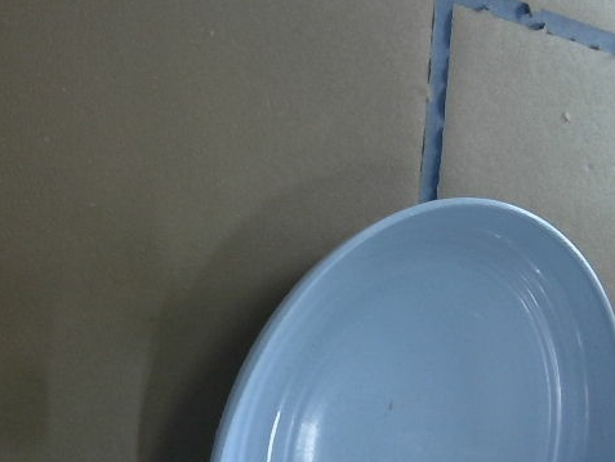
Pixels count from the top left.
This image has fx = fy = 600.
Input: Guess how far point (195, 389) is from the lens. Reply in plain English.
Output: I'd estimate 0.198 m.
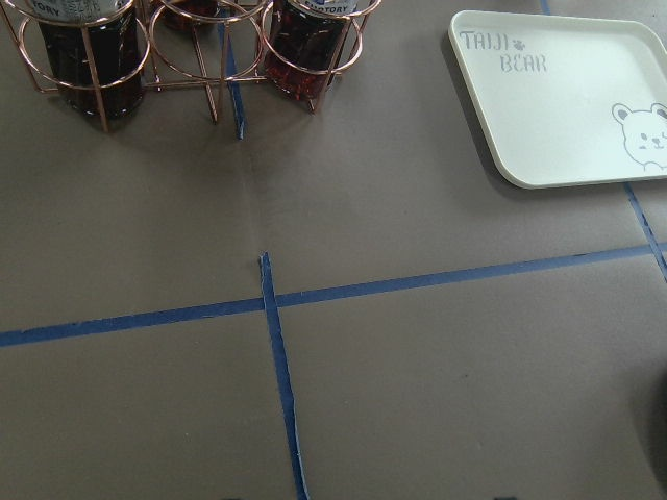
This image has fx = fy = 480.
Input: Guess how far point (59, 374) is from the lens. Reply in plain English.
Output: I'd estimate 0.316 m.
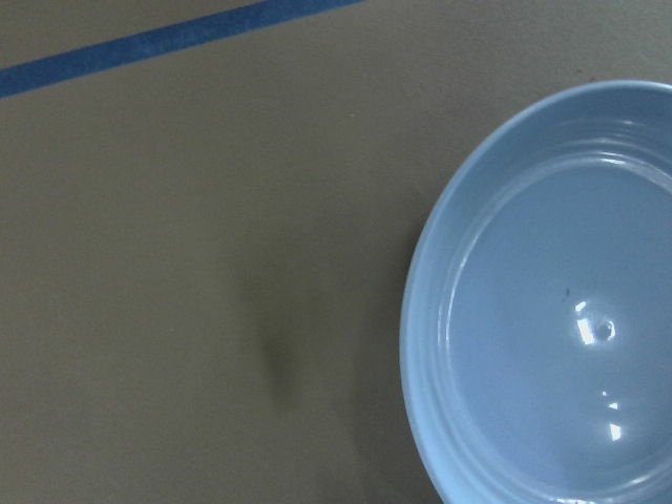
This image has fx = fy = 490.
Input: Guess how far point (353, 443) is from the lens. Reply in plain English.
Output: I'd estimate 0.190 m.
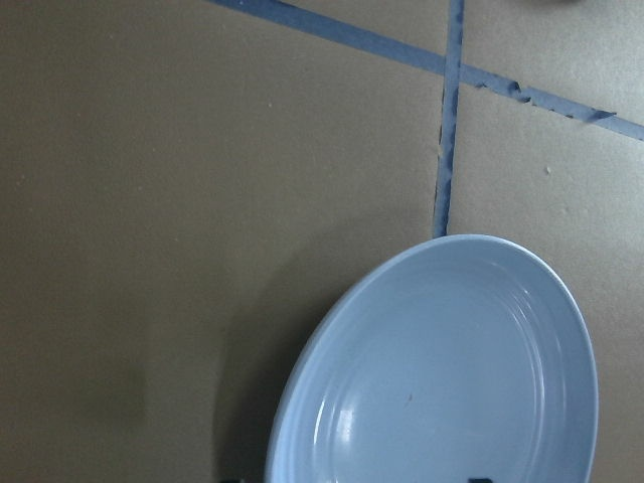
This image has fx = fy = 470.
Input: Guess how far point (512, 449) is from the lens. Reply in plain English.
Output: I'd estimate 0.263 m.
